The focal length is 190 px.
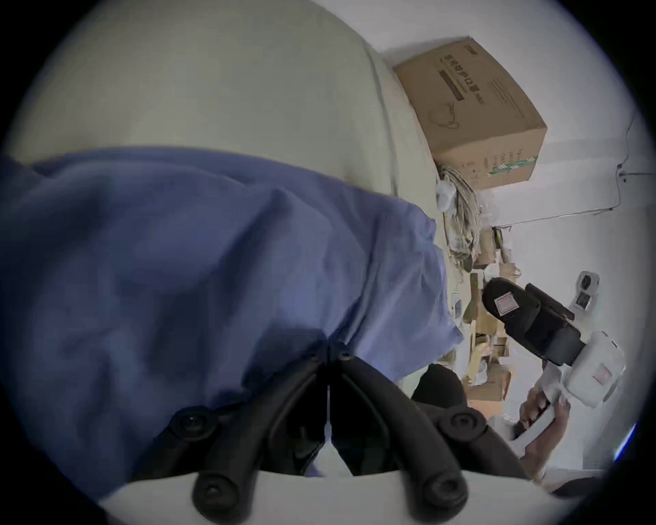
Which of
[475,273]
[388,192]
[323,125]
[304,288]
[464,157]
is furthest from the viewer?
[475,273]

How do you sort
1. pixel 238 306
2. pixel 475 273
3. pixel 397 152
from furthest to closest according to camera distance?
pixel 475 273, pixel 397 152, pixel 238 306

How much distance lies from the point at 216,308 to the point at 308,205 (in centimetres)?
7.6

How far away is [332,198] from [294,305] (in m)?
0.08

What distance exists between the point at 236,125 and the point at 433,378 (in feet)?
1.32

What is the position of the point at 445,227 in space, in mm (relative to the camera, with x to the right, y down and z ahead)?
(313, -98, 456)

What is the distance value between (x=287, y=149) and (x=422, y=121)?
2.504ft

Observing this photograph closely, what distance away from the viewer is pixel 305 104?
123 mm

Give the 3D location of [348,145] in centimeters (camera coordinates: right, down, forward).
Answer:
(1.8, -10.7, 15.5)

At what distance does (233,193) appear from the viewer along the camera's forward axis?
0.08 metres

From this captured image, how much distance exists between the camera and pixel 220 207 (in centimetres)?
7.6

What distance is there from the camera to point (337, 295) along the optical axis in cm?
11.8

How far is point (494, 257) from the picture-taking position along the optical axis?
50.85 inches

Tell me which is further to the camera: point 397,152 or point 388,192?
point 397,152

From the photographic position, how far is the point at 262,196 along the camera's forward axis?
3.58 inches

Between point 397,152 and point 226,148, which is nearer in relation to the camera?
point 226,148

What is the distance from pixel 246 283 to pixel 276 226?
32 millimetres

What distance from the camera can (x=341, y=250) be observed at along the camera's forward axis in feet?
0.41

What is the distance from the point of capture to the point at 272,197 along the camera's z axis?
9.4 cm

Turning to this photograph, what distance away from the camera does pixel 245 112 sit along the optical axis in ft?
0.28

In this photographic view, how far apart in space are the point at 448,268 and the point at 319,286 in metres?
0.43

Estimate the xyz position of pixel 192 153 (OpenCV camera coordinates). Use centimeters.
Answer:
(-6.2, -5.0, 6.5)

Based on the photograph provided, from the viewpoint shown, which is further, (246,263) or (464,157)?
(464,157)
